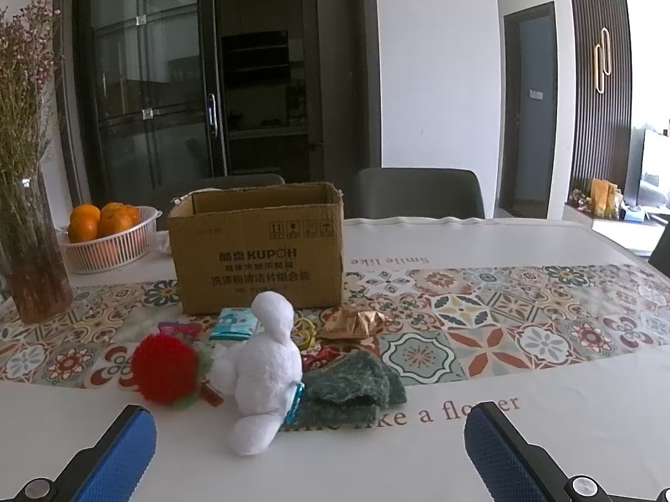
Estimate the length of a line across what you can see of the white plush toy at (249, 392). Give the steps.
Physical size ≈ 14.8 cm
Edge pixels: (232, 448), (280, 295)
Size in the image = √((280 − 232)² + (448 − 295)²) = 160 px
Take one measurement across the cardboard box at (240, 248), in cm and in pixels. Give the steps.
Physical size ≈ 22.8 cm
Edge pixels: (172, 253), (341, 243)
Size in the image = √((341 − 172)² + (253 − 243)²) = 169 px
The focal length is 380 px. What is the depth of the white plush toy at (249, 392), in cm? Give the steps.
Distance from the camera = focal length × physical size / size in the image = 380 × 14.8 / 160 = 35.1 cm
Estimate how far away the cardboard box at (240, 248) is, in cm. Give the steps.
Distance from the camera = focal length × physical size / size in the image = 380 × 22.8 / 169 = 51.3 cm
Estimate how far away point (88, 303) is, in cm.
59.5
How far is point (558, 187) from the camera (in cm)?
251.3
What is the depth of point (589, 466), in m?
0.263
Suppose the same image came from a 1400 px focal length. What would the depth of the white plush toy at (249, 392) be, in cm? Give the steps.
Distance from the camera = focal length × physical size / size in the image = 1400 × 14.8 / 160 = 129.5 cm
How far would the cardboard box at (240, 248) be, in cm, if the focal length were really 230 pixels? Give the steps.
Distance from the camera = focal length × physical size / size in the image = 230 × 22.8 / 169 = 31.0 cm
